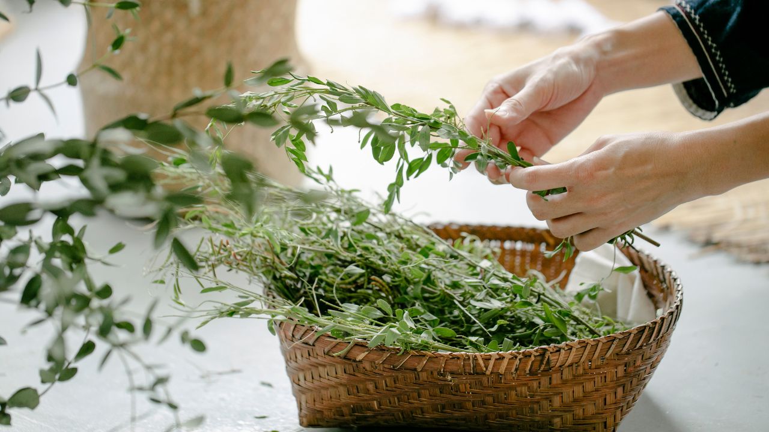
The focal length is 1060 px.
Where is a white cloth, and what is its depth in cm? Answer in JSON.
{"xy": [614, 285], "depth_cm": 106.6}
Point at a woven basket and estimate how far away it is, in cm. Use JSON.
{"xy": [488, 376], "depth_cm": 84.2}
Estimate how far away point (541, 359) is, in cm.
83.9
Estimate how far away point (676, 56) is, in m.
1.105
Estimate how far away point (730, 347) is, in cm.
113.1
